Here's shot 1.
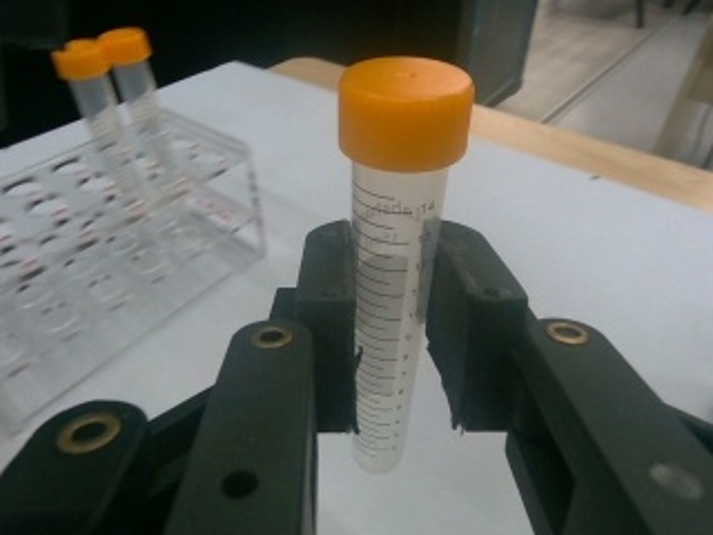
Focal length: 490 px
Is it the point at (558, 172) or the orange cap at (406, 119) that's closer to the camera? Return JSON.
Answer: {"answer": "orange cap at (406, 119)"}
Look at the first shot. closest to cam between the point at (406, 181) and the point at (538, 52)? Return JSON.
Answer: {"answer": "point at (406, 181)"}
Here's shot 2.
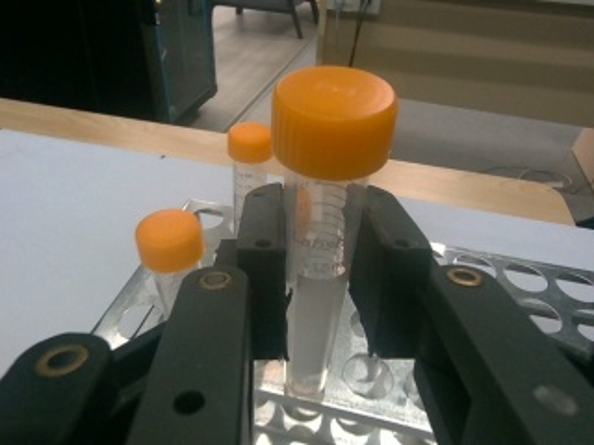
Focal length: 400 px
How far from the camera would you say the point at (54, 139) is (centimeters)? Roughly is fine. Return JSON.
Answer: {"answer_cm": 42}
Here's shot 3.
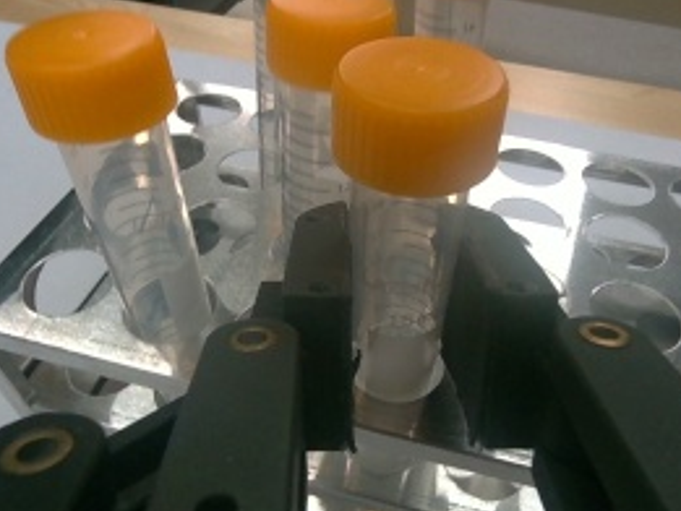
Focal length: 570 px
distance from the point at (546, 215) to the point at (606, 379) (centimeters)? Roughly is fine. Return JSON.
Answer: {"answer_cm": 8}
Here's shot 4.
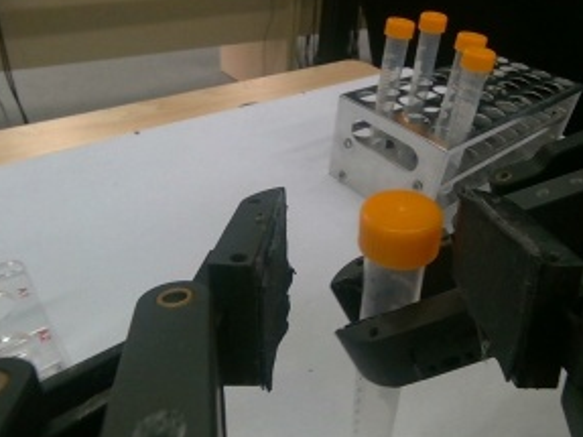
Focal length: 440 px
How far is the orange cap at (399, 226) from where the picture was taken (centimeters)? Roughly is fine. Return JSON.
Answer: {"answer_cm": 9}
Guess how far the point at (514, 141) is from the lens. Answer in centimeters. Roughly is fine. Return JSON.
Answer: {"answer_cm": 36}
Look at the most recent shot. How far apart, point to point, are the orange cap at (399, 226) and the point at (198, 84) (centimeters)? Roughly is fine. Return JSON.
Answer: {"answer_cm": 224}
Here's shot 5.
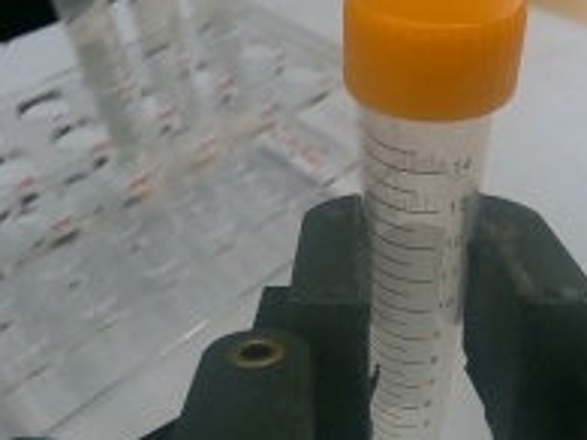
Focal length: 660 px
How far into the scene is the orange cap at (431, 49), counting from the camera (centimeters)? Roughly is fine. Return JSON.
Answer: {"answer_cm": 6}
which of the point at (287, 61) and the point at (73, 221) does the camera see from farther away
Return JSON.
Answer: {"answer": "point at (287, 61)"}
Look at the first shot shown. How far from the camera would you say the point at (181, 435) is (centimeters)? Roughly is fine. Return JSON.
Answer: {"answer_cm": 7}
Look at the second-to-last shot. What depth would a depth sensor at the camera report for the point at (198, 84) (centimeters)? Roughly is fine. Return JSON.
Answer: {"answer_cm": 218}
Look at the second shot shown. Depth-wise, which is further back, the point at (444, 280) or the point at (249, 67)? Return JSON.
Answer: {"answer": "point at (249, 67)"}
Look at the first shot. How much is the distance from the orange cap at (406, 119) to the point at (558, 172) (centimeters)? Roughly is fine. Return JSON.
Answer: {"answer_cm": 33}
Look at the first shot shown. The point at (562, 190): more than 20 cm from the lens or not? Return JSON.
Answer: {"answer": true}
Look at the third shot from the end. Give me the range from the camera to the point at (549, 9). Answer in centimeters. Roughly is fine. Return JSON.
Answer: {"answer_cm": 210}
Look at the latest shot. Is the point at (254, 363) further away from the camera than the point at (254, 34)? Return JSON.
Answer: {"answer": false}
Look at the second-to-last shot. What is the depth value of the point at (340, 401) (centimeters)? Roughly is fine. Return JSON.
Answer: {"answer_cm": 22}
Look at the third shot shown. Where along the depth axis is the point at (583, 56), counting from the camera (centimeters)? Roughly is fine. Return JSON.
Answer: {"answer_cm": 183}
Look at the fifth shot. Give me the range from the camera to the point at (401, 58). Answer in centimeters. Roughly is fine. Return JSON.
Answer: {"answer_cm": 6}
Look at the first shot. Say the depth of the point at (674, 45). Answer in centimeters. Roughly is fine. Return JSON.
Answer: {"answer_cm": 254}
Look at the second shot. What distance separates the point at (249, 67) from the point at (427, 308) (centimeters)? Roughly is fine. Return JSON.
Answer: {"answer_cm": 274}
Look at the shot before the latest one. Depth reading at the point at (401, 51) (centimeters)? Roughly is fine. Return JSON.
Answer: {"answer_cm": 33}
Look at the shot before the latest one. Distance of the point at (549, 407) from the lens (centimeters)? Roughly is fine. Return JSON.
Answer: {"answer_cm": 22}
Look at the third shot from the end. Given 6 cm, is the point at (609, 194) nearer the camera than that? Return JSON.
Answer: {"answer": false}
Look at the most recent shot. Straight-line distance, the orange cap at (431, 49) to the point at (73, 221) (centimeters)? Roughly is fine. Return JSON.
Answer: {"answer_cm": 15}
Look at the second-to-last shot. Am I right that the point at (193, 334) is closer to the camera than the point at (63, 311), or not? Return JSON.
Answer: {"answer": true}
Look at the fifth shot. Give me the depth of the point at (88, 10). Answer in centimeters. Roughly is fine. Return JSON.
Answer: {"answer_cm": 22}
